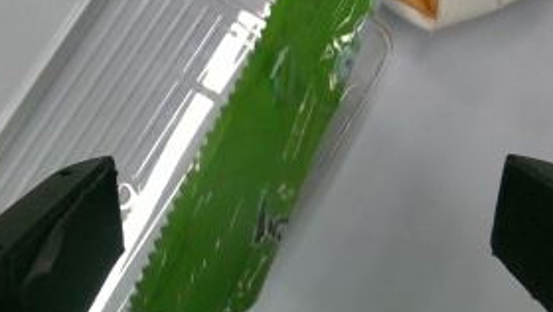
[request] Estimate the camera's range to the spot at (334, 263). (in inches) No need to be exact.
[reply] 10
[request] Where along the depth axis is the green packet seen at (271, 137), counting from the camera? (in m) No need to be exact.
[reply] 0.10
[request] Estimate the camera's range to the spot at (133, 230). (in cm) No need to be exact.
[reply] 23
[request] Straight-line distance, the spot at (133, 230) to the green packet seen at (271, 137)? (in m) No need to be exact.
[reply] 0.16
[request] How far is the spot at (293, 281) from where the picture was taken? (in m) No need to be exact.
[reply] 0.24
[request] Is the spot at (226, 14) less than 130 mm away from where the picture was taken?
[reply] No
